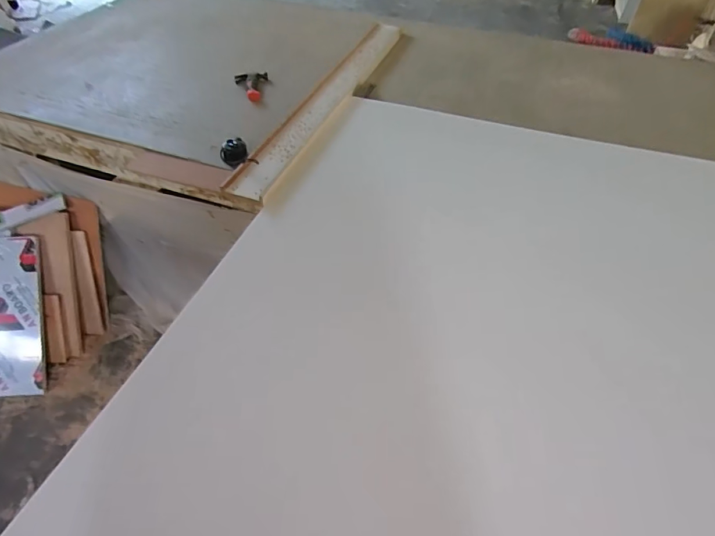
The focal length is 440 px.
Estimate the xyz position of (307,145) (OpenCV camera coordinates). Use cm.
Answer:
(-12.9, -31.6, 113.6)

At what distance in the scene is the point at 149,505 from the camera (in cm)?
59.2

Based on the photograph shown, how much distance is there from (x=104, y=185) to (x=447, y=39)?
1.293 metres

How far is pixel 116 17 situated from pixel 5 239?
37.25 inches

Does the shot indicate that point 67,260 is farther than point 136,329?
No

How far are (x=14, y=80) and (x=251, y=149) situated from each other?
0.760m

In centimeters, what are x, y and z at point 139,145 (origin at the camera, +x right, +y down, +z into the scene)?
(-56.3, -31.6, 113.9)

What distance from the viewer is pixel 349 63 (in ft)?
4.838

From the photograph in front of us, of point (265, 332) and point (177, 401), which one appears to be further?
point (265, 332)

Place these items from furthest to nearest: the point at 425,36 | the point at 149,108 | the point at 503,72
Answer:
1. the point at 425,36
2. the point at 503,72
3. the point at 149,108

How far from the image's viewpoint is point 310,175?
1.064 m

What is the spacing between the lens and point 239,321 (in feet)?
2.828

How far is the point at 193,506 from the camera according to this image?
0.602 m

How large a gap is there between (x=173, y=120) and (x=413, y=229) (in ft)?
2.459

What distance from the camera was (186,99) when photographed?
1.302 m

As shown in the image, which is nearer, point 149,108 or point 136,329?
point 149,108

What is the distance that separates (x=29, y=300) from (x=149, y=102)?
30.66 inches

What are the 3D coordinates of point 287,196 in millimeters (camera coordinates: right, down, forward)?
(-161, -164, 1019)

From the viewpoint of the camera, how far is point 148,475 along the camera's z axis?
624 millimetres

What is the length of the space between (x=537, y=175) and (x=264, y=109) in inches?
30.56

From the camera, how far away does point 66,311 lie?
149.8cm

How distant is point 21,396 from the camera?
1.452 meters

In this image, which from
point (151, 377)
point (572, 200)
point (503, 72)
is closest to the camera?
point (151, 377)
